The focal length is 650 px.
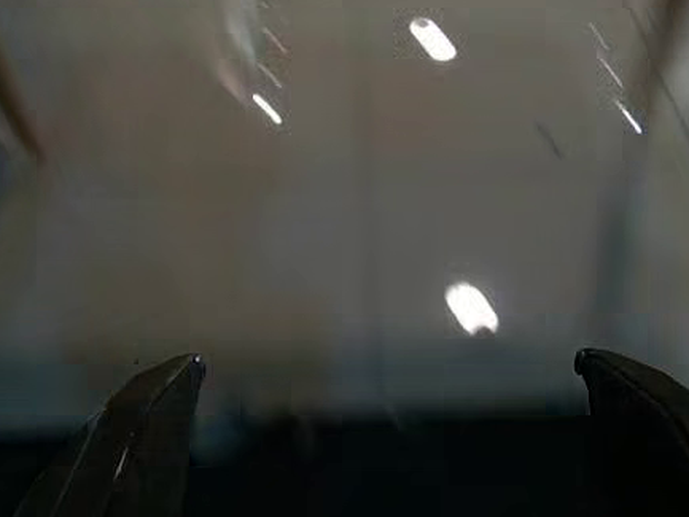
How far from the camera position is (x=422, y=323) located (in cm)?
95.1

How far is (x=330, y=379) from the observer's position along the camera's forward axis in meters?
0.902

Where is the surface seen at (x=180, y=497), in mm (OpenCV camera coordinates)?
(-24, 35, 92)

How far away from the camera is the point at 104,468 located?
0.242 ft

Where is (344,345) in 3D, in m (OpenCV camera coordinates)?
(0.000, 0.126, 0.930)

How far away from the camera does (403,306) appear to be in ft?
3.167

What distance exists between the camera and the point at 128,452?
0.076m

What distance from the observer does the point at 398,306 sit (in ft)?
3.166

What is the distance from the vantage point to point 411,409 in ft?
2.874

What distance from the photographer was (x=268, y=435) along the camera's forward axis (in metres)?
0.863

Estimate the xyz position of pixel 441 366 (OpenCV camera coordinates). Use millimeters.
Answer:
(136, 151, 904)

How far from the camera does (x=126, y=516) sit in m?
0.074
